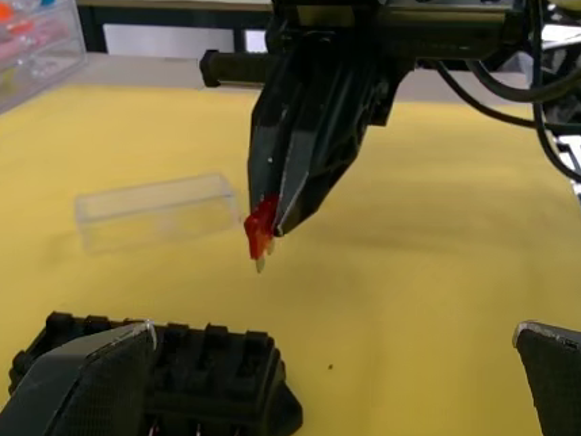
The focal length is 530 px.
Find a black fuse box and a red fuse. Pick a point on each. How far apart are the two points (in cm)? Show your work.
Black fuse box: at (220, 406), depth ≈ 17.0 cm
Red fuse: at (259, 224), depth ≈ 15.6 cm
Offset across the image ≈ 5.8 cm
Depth offset = 17.0 - 15.6 = 1.4 cm
Distance = √(offset across the image² + depth offset²) = √(5.8² + 1.4²) = 6.0 cm
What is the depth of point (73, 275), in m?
0.279
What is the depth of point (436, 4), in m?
0.176
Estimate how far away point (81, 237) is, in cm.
29.7
